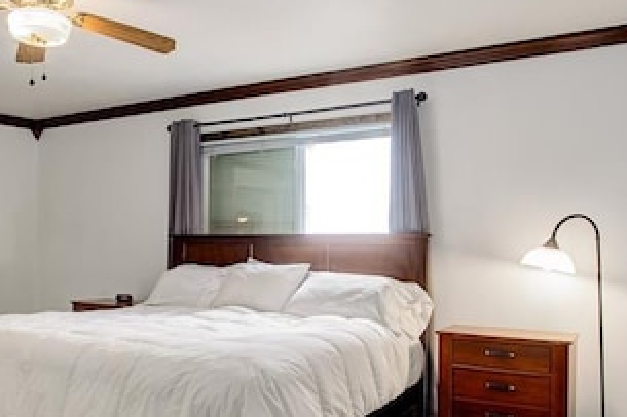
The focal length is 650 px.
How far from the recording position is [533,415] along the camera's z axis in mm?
3408

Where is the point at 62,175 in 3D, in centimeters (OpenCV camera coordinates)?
(-244, -32, 604)

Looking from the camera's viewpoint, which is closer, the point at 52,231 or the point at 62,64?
the point at 62,64

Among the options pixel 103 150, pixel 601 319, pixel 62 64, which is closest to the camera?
pixel 601 319

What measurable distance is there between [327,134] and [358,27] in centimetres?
114

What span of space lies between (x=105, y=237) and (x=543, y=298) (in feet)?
12.1

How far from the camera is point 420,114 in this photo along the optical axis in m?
4.37

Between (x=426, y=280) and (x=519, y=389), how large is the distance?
0.98 meters

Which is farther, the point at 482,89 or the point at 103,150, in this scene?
the point at 103,150

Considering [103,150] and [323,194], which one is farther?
[103,150]

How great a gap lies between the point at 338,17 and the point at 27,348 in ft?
7.54

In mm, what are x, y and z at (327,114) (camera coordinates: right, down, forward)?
(81, -666, 4701)

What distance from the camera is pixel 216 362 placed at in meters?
2.45

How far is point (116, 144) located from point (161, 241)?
103cm

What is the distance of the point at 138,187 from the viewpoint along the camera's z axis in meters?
5.56

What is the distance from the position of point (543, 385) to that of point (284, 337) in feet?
4.54

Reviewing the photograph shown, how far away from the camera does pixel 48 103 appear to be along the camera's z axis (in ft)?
17.9

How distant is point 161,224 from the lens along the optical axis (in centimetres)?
541

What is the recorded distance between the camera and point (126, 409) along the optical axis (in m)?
2.47

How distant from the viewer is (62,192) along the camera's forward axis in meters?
6.04

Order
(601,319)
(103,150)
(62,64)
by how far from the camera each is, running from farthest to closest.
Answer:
(103,150) > (62,64) > (601,319)

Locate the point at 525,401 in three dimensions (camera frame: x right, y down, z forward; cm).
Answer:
(106, 99, 343)

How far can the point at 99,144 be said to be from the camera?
19.1ft
